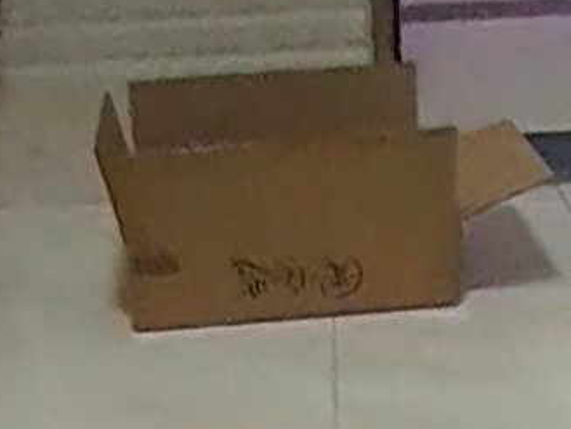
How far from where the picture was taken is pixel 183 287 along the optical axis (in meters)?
1.198

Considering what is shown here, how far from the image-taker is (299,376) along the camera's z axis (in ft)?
3.625

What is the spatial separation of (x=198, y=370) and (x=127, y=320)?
0.138m

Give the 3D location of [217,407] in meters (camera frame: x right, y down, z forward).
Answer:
(-0.058, 0.166, 1.070)

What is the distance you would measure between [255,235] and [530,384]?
28.6 centimetres

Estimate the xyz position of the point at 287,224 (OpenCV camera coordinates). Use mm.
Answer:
(2, 10, 1157)

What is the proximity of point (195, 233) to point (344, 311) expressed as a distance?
0.541 feet

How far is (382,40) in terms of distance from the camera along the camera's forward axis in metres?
1.599

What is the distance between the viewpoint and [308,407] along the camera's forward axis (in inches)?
41.91

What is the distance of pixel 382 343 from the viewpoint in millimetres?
1158

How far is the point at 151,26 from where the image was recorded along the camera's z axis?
4.135ft

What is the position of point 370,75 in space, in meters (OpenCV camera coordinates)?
(0.079, -0.129, 1.150)

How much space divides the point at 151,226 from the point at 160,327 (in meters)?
0.116

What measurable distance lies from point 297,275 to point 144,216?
15.5 cm

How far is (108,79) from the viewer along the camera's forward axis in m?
1.319

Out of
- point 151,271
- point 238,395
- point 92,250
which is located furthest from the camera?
point 92,250

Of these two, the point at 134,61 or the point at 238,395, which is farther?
the point at 134,61

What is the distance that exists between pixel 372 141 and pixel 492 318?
0.666 feet

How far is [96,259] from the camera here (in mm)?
1481

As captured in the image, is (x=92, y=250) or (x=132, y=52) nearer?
(x=132, y=52)

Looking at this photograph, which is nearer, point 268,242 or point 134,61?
point 268,242

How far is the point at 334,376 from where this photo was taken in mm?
1112

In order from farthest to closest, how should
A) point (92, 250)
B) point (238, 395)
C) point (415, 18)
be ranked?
point (415, 18), point (92, 250), point (238, 395)
